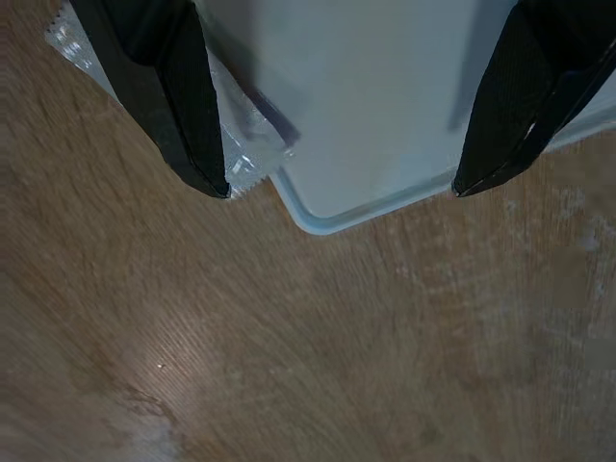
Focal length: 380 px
> Does the camera see pixel [283, 132] at a greater distance than pixel [226, 249]? Answer in JSON.
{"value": false}
> What's the depth to pixel [18, 239]? Report lengths in inches. Answer in JSON.
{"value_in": 6.4}
> Which is the more distant of pixel [251, 368] and pixel [236, 281]? Answer in JSON.
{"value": "pixel [251, 368]"}
> Which of pixel [410, 81] and pixel [424, 311] is the camera farther from? Answer in JSON.
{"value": "pixel [424, 311]"}
> Tell me how far it is between pixel [18, 239] and pixel [424, 311]. Report lengths in inches. Answer in JSON.
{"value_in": 7.7}
